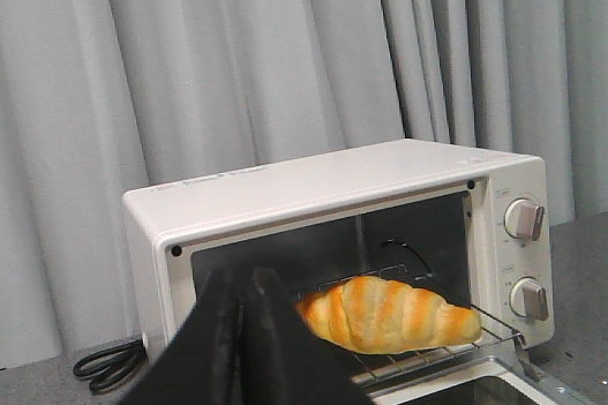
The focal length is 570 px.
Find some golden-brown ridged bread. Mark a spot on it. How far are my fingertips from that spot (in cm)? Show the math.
Where the fingertips would meet: pixel (238, 310), depth ~ 11.6 cm
Golden-brown ridged bread: pixel (369, 315), depth ~ 45.3 cm
Forward = object depth - fingertip depth = 45.3 - 11.6 = 33.7 cm
Right of the fingertips ~ 10.3 cm
Down from the fingertips ~ 9.9 cm
Straight-line distance = sqrt(forward**2 + right**2 + down**2) = sqrt(33.7**2 + 10.3**2 + 9.9**2) = 36.6 cm
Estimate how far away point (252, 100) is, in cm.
77.4
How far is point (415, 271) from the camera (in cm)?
60.0
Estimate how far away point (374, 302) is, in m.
0.459
